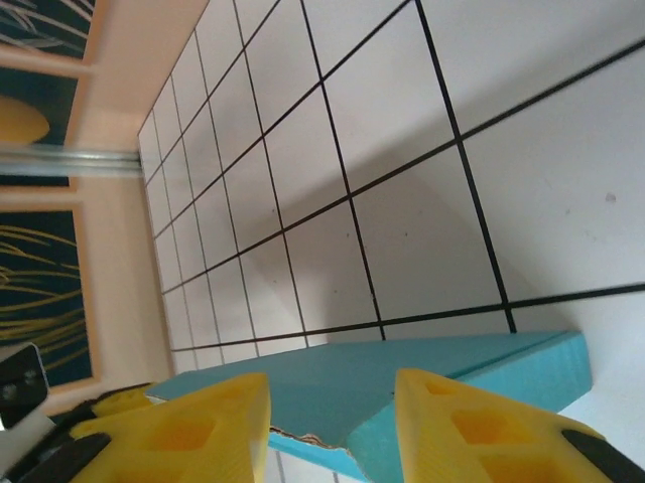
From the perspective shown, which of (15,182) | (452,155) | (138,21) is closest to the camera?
(452,155)

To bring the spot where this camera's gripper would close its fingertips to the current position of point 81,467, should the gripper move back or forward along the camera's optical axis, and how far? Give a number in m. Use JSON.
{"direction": "back", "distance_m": 0.037}

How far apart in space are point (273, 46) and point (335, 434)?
0.360 m

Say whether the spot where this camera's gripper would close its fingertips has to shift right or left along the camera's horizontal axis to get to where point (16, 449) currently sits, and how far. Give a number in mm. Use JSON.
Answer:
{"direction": "left", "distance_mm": 185}

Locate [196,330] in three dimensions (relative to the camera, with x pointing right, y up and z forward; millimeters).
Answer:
(-187, -126, 589)

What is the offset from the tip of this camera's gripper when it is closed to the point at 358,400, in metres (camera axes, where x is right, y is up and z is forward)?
(0.010, -0.016, 0.035)

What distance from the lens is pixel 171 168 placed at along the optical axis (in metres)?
0.611

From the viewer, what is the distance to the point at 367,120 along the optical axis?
290 millimetres

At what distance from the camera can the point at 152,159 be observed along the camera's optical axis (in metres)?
0.680

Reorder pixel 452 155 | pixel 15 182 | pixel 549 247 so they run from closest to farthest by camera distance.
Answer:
1. pixel 549 247
2. pixel 452 155
3. pixel 15 182

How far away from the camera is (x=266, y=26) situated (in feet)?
1.248

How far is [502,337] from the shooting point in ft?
0.692

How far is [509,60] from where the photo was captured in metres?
0.208

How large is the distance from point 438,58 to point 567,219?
12.2 centimetres

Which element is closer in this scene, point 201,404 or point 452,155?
point 201,404

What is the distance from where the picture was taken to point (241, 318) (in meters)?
0.472

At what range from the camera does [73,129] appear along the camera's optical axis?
26.46 inches

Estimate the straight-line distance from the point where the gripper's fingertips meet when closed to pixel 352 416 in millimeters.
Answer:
30

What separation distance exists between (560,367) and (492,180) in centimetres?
10.2

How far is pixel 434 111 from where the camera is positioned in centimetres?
24.6

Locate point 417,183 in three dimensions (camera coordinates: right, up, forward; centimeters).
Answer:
(6.2, 4.1, 26.0)

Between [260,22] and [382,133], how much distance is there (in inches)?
8.02

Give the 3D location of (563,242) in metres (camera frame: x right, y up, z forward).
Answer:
(0.120, 0.002, 0.195)

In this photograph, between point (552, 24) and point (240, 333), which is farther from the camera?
point (240, 333)

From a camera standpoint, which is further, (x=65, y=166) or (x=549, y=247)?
(x=65, y=166)

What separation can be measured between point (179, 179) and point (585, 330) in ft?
1.773

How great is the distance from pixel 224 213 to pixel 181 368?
0.319 m
